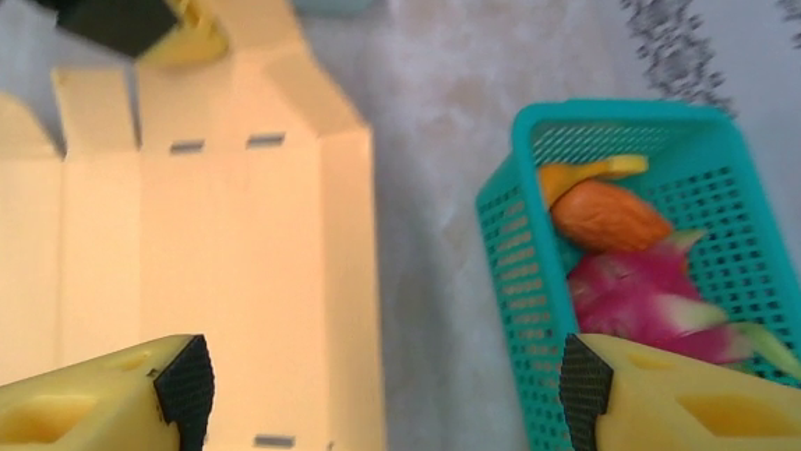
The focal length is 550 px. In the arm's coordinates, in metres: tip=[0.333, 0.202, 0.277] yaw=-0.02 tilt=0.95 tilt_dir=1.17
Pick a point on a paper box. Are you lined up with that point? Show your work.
Paper box: at (225, 228)
Where the gripper would land if lowered straight down: (171, 382)
Gap right in the picture ≈ 0.004 m
Gap up in the picture ≈ 0.070 m
Picture right, in the arm's axes = (cos(yaw), sin(yaw)) = (cos(-0.02), sin(-0.02)) = (1.000, -0.020)
Picture up, in the arm's axes = (-sin(yaw), cos(yaw)) = (0.020, 1.000)
Move = gap right × picture right + gap up × picture up = 0.004 × (1.000, -0.020) + 0.070 × (0.020, 1.000) = (0.005, 0.070) m
Target = tip + move = (0.333, 0.202) + (0.005, 0.070) = (0.338, 0.272) m
Length of the move = √(0.005² + 0.070²) = 0.070 m
Lined up (within 0.02 m)? 0.070 ≥ 0.02, so no
